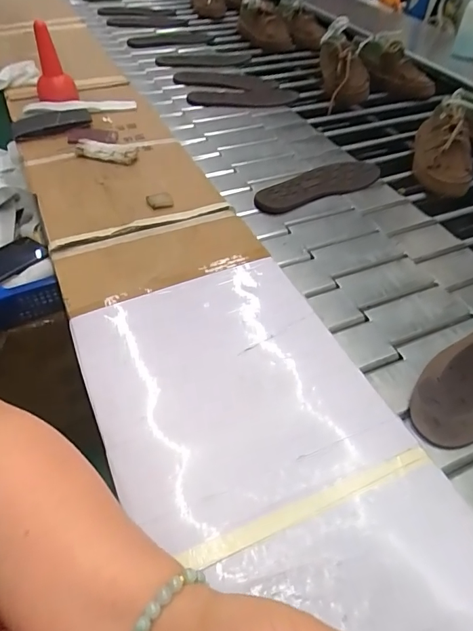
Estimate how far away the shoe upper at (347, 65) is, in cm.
103.3
